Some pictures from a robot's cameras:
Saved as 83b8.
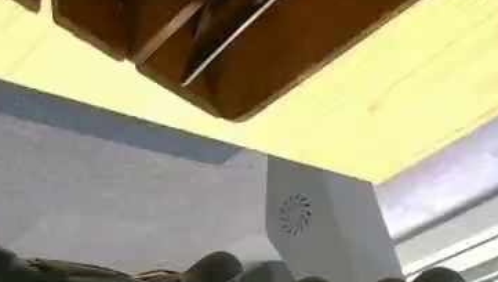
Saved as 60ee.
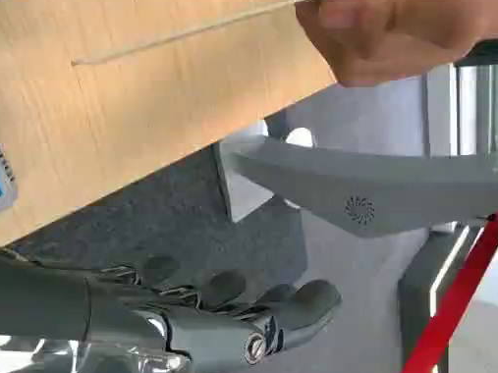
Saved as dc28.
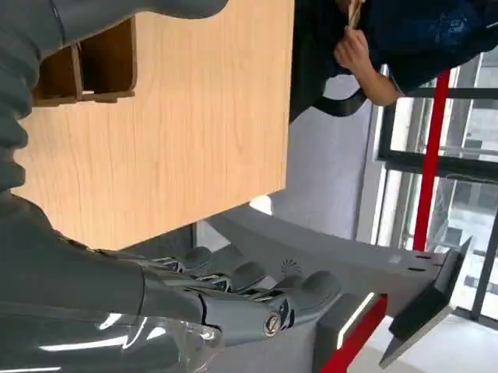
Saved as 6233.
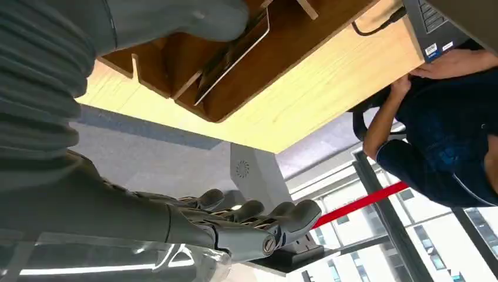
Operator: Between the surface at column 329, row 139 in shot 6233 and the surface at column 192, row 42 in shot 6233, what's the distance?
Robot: 262 cm
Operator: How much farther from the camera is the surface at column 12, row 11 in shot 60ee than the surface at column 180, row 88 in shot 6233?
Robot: 7 cm
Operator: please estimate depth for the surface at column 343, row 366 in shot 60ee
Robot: 281 cm
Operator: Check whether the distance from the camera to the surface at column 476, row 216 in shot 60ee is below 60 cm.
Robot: nope
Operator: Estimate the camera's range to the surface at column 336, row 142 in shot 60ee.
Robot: 219 cm
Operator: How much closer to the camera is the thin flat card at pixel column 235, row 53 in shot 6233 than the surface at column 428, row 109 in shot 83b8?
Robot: 37 cm
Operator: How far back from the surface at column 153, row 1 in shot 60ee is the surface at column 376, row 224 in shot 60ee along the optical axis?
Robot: 100 cm
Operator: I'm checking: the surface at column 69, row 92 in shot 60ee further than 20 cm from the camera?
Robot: yep
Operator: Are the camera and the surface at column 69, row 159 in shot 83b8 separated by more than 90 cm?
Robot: yep
